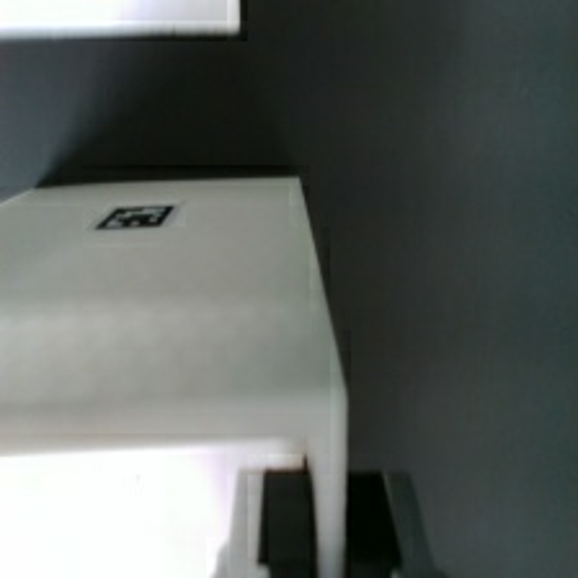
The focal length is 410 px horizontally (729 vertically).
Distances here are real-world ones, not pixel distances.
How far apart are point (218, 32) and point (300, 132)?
0.041 metres

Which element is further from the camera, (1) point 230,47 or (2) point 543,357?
(2) point 543,357

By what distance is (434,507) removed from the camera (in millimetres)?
207

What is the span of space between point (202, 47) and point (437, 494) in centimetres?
16.3

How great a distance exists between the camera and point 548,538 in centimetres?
21.3

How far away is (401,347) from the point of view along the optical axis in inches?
7.57

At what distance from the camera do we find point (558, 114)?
0.179 metres

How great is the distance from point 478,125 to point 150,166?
14.2 cm

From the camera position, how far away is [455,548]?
0.212 m

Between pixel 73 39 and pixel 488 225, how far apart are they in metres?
0.183

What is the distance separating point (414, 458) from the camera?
20.2cm

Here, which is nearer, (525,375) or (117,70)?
(117,70)

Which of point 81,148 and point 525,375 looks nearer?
point 81,148

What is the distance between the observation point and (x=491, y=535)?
0.695 ft

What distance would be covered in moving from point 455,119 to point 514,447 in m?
0.098

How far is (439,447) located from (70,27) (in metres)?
0.196

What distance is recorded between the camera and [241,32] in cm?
16.8

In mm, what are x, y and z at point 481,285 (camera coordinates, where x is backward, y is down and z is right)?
(-189, 0, 87)

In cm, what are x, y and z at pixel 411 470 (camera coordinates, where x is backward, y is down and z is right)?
(-20.3, 5.2, 5.9)

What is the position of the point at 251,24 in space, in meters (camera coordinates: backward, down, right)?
(-0.168, -0.060, -0.017)

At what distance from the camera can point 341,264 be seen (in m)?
0.185
